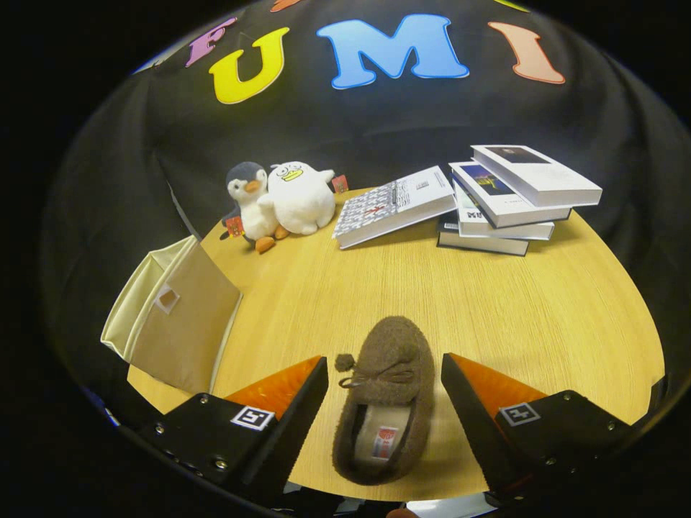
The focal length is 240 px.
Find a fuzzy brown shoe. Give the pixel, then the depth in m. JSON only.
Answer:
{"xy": [386, 398], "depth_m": 0.177}

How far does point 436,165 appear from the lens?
0.569m

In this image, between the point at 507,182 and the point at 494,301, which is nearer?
the point at 494,301

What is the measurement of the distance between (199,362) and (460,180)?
0.634 metres

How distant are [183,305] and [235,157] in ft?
2.059

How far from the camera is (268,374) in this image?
31.0 cm

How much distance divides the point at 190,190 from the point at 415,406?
1.126 metres

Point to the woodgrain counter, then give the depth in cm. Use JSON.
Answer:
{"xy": [493, 309], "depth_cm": 26.7}

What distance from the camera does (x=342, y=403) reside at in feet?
0.805

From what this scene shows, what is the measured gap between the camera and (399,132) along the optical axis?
0.530 m

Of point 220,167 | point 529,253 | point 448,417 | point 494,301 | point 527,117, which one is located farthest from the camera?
point 220,167

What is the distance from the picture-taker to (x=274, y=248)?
57.3cm

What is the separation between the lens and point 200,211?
3.038 feet

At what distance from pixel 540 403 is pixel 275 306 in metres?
0.423

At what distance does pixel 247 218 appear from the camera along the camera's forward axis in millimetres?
535

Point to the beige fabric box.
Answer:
[173, 324]

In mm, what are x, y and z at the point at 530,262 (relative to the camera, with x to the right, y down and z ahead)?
(295, 4, 295)

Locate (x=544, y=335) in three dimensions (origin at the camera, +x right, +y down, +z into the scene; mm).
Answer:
(247, 112, 204)

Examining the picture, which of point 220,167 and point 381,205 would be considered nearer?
point 381,205

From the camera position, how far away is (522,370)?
189mm
